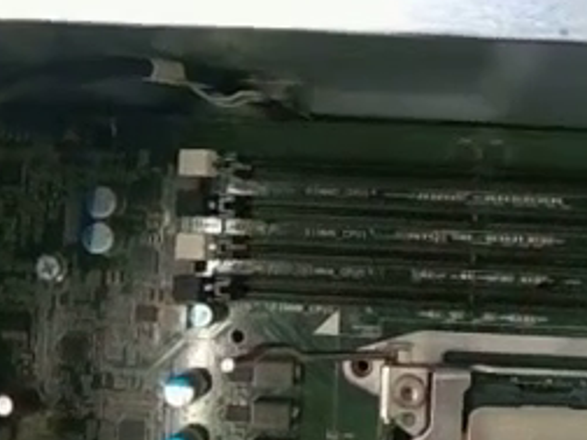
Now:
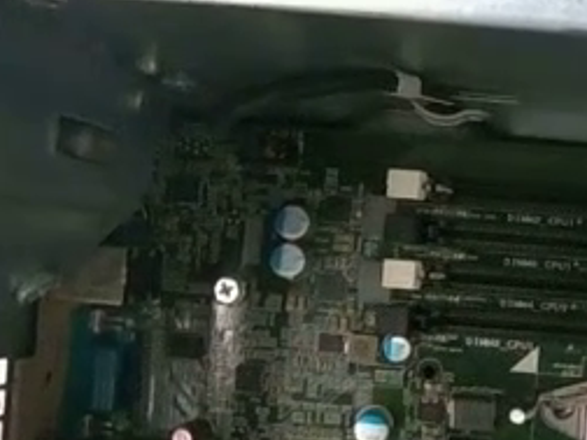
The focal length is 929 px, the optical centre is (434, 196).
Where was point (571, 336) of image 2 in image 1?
[369, 299]
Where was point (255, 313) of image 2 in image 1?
[76, 288]
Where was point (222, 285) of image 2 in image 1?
[44, 263]
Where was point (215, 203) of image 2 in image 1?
[36, 187]
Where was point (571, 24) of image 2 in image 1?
[22, 14]
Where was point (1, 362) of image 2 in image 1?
out of view
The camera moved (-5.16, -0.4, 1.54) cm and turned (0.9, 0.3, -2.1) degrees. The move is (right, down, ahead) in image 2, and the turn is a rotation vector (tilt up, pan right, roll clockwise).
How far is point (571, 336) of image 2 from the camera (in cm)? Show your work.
In image 1: (369, 299)
Lens distortion: small
Without the rotation = (369, 299) rotated by (-0.9, -0.3, 2.1) degrees = (360, 311)
Shift in x = 360 - 571 = -211 px
Pixels from centre = 360 - 434 = -74 px
Depth = (focal length · move right - pixels from centre · move ahead) / shift = (929 · (-5.16) - (-74) · 1.54) / (-211) = (-4793.64 - (-113.96)) / (-211) = -4679.68 / (-211) = 22.2 cm
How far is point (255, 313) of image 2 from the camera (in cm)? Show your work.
In image 1: (76, 288)
Lens distortion: small
Without the rotation = (76, 288) rotated by (-0.9, -0.3, 2.1) degrees = (66, 290)
Shift in x = 66 - 255 = -189 px
Pixels from centre = 66 - 434 = -368 px
Depth = (focal length · move right - pixels from centre · move ahead) / shift = (929 · (-5.16) - (-368) · 1.54) / (-189) = (-4793.64 - (-566.72)) / (-189) = -4226.92 / (-189) = 22.4 cm
